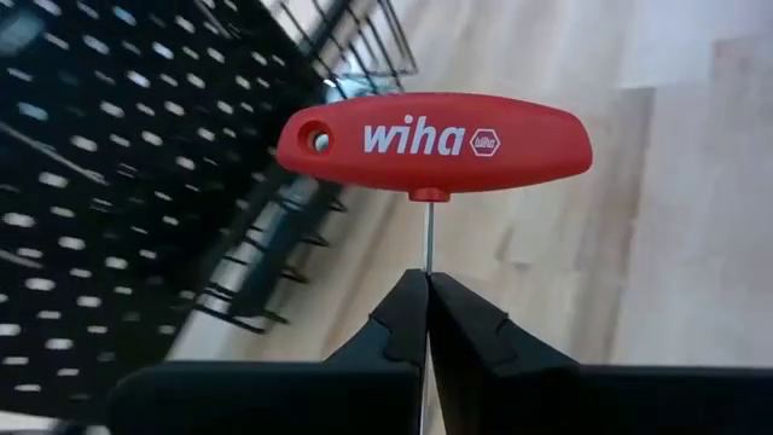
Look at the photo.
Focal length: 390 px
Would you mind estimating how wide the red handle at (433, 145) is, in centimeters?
2.5
